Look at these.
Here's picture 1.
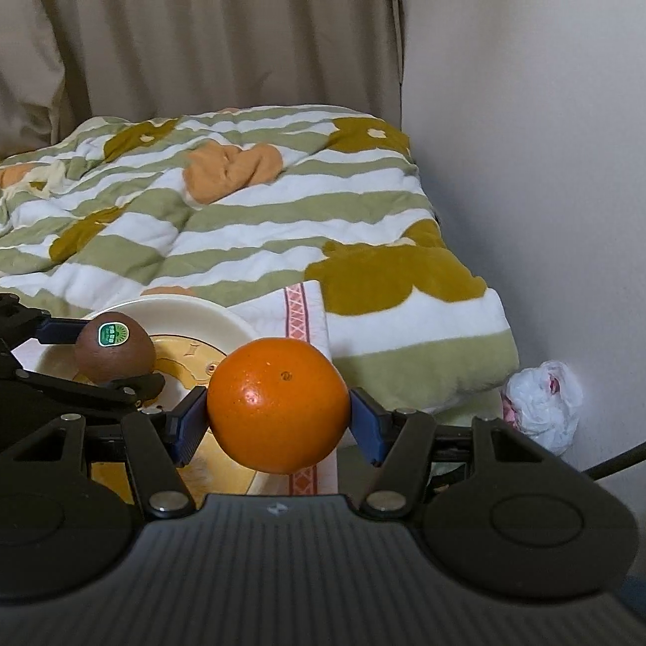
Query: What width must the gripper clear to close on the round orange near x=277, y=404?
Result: about 5.0 centimeters
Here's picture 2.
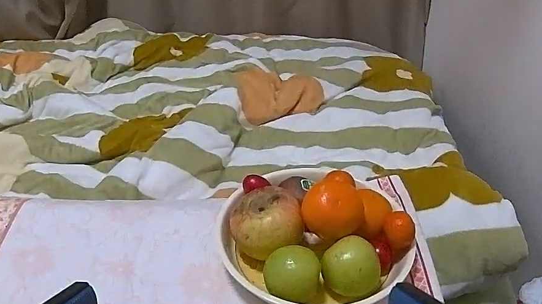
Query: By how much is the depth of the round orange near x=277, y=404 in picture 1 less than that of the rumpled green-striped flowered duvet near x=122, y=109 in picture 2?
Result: 93.7 centimeters
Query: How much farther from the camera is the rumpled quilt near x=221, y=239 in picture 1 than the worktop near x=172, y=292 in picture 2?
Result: 23.0 centimeters
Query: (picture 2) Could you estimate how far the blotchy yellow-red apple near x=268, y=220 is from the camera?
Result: about 41.4 centimeters
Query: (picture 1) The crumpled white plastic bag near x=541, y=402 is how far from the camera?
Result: about 46.2 centimeters
